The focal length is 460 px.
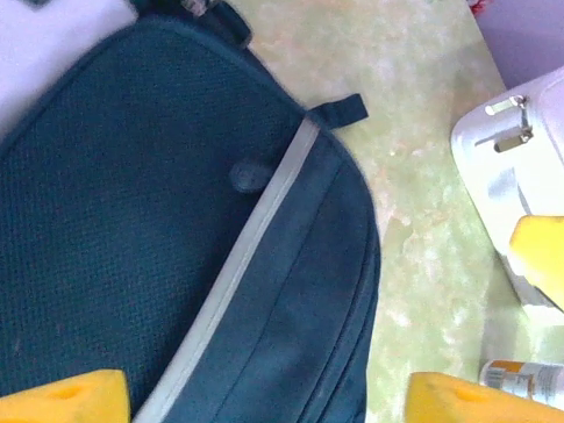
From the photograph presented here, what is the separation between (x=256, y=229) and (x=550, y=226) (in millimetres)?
126

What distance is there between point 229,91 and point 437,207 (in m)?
0.313

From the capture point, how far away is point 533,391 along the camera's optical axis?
40.3 cm

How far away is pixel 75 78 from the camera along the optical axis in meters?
0.187

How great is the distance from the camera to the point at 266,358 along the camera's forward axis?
0.203 m

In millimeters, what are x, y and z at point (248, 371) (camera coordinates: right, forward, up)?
(-15, 198, -70)

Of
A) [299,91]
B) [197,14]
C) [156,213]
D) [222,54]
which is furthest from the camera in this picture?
[299,91]

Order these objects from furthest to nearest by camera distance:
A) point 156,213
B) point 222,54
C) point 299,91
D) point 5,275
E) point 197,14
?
point 299,91 → point 197,14 → point 222,54 → point 156,213 → point 5,275

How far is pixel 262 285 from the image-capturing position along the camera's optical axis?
0.206 m

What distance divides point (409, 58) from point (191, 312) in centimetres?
40.7

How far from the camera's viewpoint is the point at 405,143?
18.26 inches

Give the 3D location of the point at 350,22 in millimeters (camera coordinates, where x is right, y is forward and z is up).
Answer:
(67, 458, 187)

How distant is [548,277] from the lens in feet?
0.642

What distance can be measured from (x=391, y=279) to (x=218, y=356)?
257 millimetres

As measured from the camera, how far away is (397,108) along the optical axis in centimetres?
46.8

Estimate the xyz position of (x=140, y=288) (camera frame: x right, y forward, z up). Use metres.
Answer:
(-0.058, 0.182, -0.031)

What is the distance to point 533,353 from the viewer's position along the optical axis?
50.2 centimetres

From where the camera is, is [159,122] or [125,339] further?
[159,122]

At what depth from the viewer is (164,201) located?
0.641 feet

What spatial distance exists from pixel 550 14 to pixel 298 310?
555 millimetres

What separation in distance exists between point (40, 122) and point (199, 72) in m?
0.075

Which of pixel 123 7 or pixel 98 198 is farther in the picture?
pixel 123 7

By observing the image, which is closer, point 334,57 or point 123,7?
point 123,7
